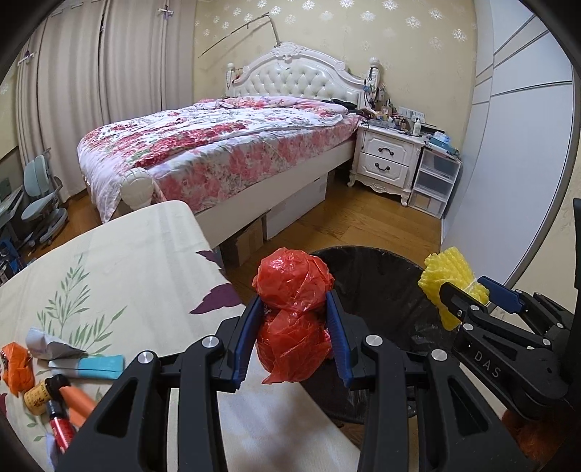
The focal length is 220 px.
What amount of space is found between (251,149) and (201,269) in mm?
659

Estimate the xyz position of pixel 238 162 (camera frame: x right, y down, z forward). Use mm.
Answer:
(-189, -289, 732)

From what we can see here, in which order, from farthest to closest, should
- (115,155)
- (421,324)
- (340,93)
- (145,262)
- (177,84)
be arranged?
1. (177,84)
2. (340,93)
3. (115,155)
4. (421,324)
5. (145,262)

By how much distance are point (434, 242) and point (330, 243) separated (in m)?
0.756

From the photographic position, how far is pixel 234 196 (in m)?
0.797

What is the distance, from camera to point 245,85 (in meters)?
2.161

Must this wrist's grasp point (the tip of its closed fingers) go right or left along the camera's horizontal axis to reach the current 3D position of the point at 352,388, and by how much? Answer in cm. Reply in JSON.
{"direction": "right", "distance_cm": 2.1}

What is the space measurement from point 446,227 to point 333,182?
1022mm

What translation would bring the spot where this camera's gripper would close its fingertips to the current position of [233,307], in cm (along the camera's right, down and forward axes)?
(-5.1, 2.1, 5.4)

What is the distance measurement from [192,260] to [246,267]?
86.6cm

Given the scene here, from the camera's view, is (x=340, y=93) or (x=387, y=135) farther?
(x=340, y=93)

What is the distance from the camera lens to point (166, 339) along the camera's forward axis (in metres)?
0.149

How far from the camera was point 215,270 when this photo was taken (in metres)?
0.217

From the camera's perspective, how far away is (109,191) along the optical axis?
1.440 ft

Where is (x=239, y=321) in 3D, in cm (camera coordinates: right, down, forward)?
(-2.3, 3.4, 9.1)

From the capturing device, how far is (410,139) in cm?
133.6

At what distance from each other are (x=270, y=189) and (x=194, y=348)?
0.949 m

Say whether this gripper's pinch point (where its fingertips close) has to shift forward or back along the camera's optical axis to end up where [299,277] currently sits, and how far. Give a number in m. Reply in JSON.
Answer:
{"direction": "back", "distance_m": 0.020}

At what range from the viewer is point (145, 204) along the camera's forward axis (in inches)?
18.14

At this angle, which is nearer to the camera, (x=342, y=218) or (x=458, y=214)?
(x=458, y=214)

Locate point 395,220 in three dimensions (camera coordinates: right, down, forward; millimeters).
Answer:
(747, -170, 1481)

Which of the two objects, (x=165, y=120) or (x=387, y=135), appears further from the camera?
(x=387, y=135)

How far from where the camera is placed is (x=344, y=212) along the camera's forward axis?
150.5 centimetres

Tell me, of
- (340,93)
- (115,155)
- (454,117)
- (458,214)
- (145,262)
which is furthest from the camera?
(340,93)

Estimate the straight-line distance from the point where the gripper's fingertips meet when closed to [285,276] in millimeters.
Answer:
28

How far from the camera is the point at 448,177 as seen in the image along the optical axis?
4.448ft

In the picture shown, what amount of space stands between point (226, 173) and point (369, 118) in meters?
1.464
